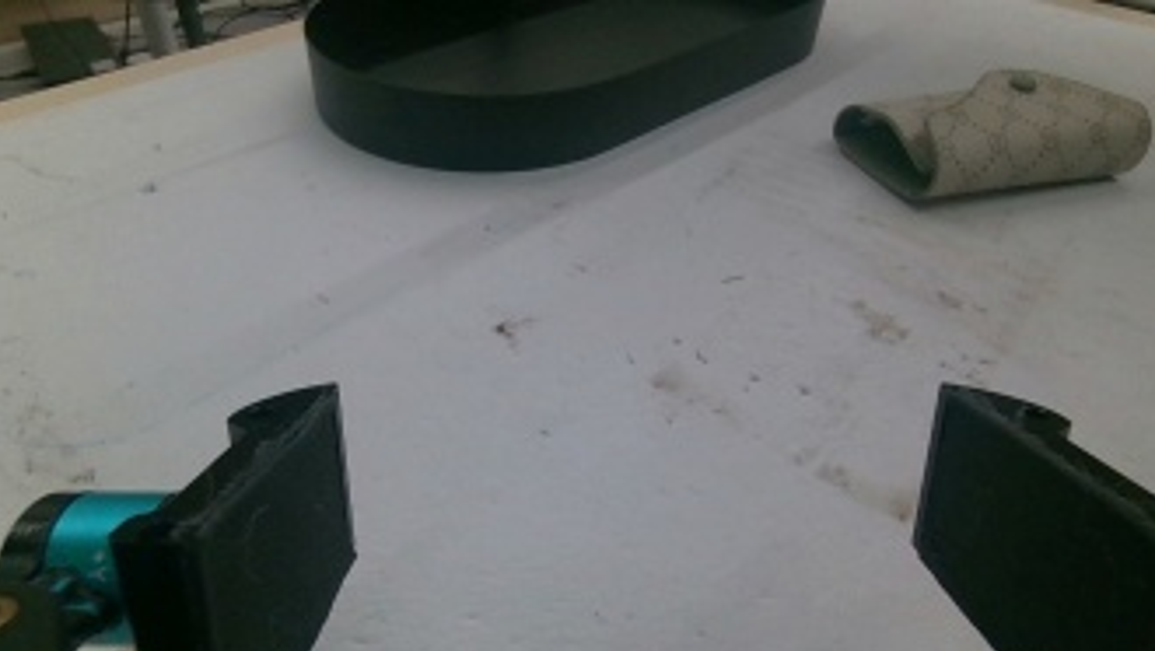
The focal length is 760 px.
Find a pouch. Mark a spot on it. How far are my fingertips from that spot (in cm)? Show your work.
Where the fingertips would meet: at (632, 470), depth ≈ 11.4 cm
Pouch: at (995, 138), depth ≈ 29.6 cm
Ahead = object depth - fingertip depth = 29.6 - 11.4 = 18.2 cm
Right of the fingertips ≈ 15.8 cm
Down from the fingertips ≈ -11.8 cm
Distance = sqrt(ahead^2 + right^2 + down^2) = sqrt(18.2^2 + 15.8^2 + (-11.8)^2) = 26.8 cm
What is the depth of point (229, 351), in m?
0.218
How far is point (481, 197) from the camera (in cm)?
29.3
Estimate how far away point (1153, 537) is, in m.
0.067
